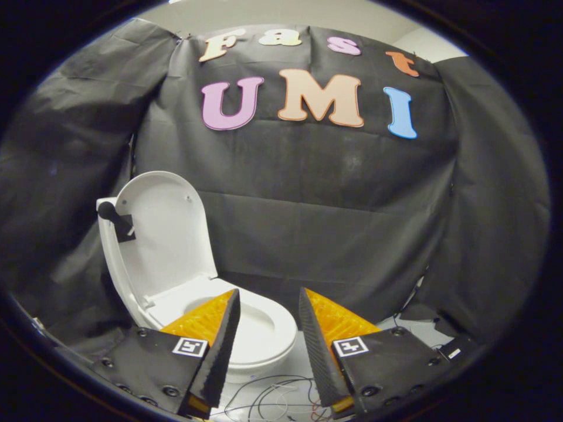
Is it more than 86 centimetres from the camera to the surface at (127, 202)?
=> no
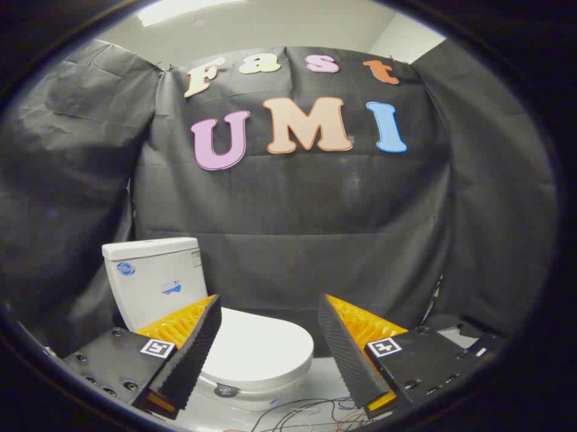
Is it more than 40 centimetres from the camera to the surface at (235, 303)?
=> yes
